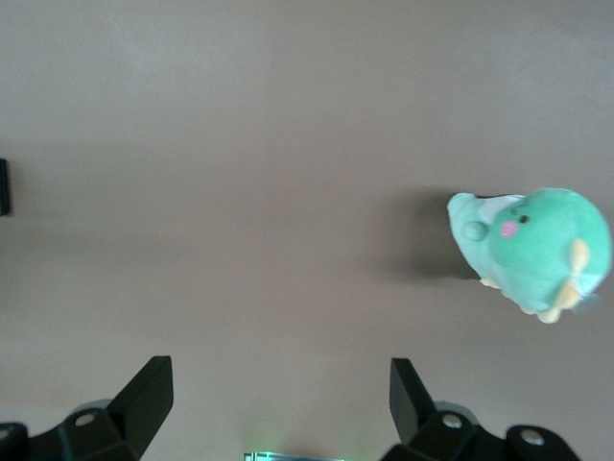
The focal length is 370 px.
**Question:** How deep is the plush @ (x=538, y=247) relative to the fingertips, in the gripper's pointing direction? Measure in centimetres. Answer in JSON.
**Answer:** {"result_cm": 17.8}

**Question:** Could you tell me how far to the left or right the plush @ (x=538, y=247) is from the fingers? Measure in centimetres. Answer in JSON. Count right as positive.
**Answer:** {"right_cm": 22.4}

